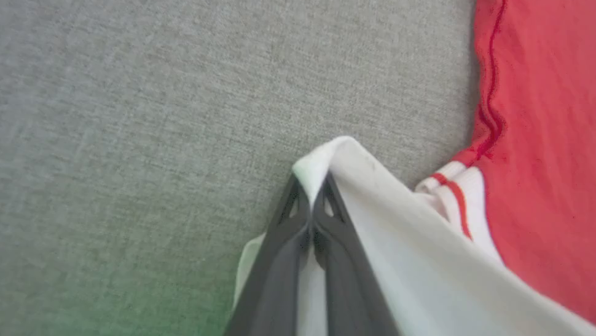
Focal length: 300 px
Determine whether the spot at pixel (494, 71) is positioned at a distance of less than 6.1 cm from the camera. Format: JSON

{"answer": false}

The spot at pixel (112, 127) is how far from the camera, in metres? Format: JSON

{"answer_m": 0.090}

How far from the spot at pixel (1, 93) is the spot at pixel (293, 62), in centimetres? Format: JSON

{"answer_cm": 9.2}

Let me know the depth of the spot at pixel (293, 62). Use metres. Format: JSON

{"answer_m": 0.111}

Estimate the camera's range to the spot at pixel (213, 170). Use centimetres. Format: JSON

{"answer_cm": 9.5}

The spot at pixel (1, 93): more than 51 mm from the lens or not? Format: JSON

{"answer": true}

